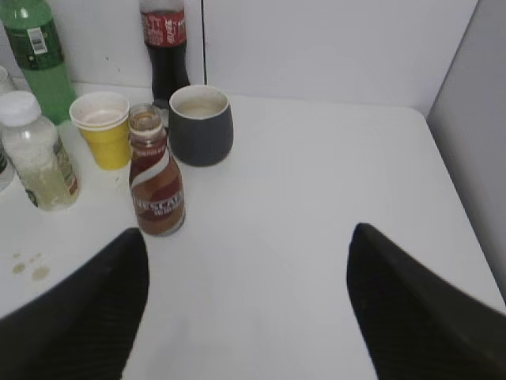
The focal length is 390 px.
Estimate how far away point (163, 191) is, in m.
0.40
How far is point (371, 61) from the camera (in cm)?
60.6
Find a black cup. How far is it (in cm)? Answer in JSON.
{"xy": [201, 124], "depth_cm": 48.0}
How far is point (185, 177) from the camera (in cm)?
51.7
